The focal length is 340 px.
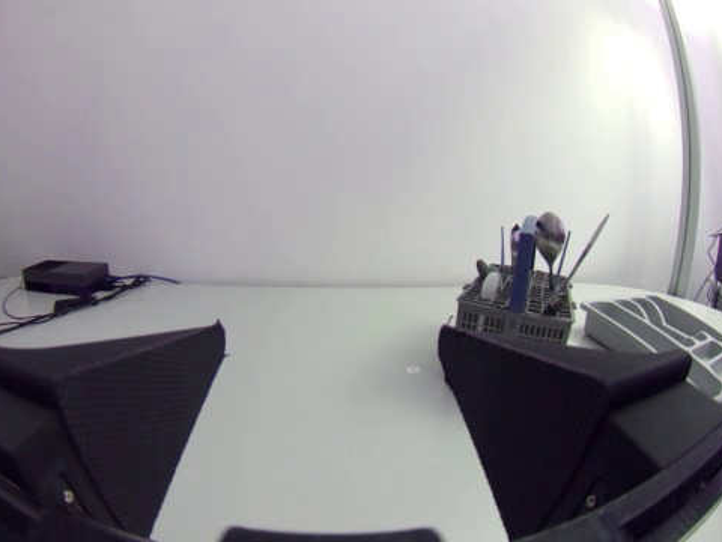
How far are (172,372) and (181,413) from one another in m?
0.012

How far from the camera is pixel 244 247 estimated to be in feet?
2.540

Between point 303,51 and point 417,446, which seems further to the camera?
point 303,51

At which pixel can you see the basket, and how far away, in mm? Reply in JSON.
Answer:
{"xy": [515, 307], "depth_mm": 357}

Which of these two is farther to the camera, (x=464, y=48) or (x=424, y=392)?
(x=464, y=48)

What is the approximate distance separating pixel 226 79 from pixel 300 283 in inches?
20.79

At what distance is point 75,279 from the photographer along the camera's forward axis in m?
0.583

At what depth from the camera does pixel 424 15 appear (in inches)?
26.47

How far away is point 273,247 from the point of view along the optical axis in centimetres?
78.4

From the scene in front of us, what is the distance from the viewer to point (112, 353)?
0.176 ft

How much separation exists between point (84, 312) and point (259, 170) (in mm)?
505

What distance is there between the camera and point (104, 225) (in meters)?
0.703

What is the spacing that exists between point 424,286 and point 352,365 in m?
0.439

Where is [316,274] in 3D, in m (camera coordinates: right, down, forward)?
(-0.106, 0.009, 0.816)

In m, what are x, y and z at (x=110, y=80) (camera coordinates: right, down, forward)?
(-0.642, -0.486, 0.601)

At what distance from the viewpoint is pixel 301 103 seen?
0.701 metres

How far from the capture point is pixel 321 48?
0.669 m

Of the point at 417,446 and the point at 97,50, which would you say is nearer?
the point at 417,446
